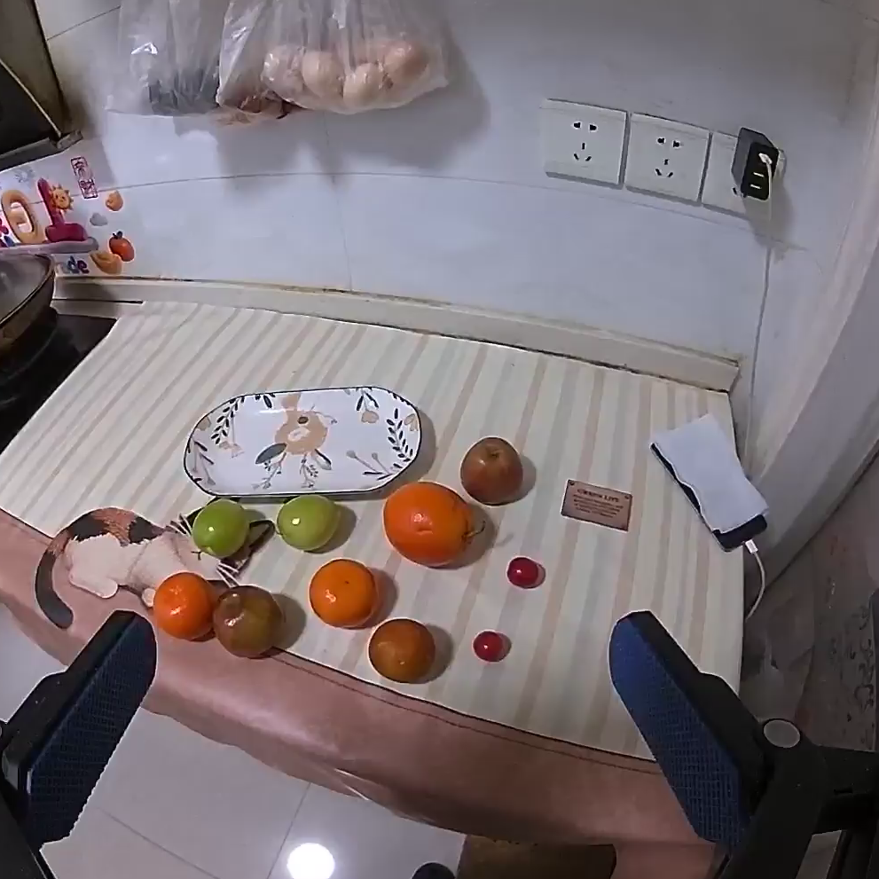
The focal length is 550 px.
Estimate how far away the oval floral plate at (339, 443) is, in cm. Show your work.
Real size ≈ 27.7 cm
Edges: (185, 449), (420, 436)
Apparent size = √((420 − 185)² + (449 − 436)²) = 235 px
Depth = focal length × real size ÷ apparent size = 550 × 27.7 ÷ 235 = 64.8 cm
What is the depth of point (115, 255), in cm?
86.5
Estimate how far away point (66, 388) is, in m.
0.774
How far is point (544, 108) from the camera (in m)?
0.469
